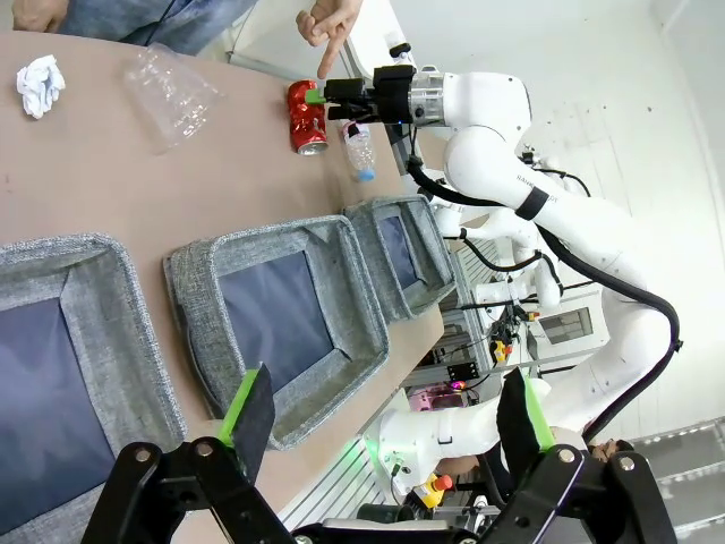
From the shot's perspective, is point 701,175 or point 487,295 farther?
point 701,175

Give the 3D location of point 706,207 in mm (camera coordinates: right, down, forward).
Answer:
(2910, -602, 2653)

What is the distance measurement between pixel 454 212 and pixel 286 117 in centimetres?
94.1

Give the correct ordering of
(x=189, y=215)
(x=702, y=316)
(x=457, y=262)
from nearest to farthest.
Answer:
(x=189, y=215) → (x=457, y=262) → (x=702, y=316)

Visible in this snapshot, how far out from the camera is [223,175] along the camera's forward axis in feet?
1.62

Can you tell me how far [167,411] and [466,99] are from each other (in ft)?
1.79

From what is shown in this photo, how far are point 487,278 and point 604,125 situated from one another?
6.550 ft

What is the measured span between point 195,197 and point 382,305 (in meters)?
0.37

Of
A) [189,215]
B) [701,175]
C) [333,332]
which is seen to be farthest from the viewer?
[701,175]

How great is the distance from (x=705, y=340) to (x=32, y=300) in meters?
4.34

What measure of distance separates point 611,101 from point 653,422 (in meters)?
3.03

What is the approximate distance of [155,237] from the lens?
38.9 cm

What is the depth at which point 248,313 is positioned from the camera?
47.9 cm

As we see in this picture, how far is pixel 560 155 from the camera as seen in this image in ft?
10.27

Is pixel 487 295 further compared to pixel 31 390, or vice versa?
pixel 487 295

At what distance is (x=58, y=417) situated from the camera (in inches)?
9.92

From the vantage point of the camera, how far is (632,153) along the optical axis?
285.3cm

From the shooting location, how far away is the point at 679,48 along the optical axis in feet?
7.73

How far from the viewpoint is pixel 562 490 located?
0.08m

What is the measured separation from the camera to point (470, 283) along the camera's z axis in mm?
1955

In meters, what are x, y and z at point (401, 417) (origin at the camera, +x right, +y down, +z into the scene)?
(0.077, 0.329, 0.929)

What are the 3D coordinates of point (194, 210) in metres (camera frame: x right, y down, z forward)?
(-0.201, -0.078, 0.442)
